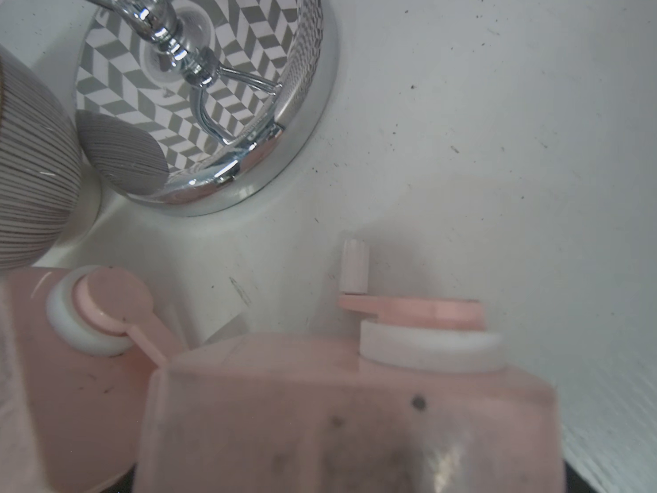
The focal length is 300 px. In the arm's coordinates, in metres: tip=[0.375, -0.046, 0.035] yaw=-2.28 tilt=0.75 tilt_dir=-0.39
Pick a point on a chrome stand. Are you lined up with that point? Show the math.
Chrome stand: pixel (210, 99)
Where the gripper would land if lowered straight down: (341, 378)
Error right in the picture ~ -0.060 m
Error up in the picture ~ 0.119 m
Picture right, in the arm's axes = (cos(yaw), sin(yaw)) = (cos(-2.28), sin(-2.28)) = (-0.651, -0.759)
Picture up, in the arm's axes = (-sin(yaw), cos(yaw)) = (0.759, -0.651)
Move = error right * picture right + error up * picture up = -0.060 * (-0.651, -0.759) + 0.119 * (0.759, -0.651) = (0.129, -0.032) m
New position = tip + move = (0.375, -0.046) + (0.129, -0.032) = (0.504, -0.078) m
Distance to move = sqrt(0.129**2 + (-0.032)**2) = 0.133 m
Lined up (within 0.02 m)? 0.133 >= 0.02, so no
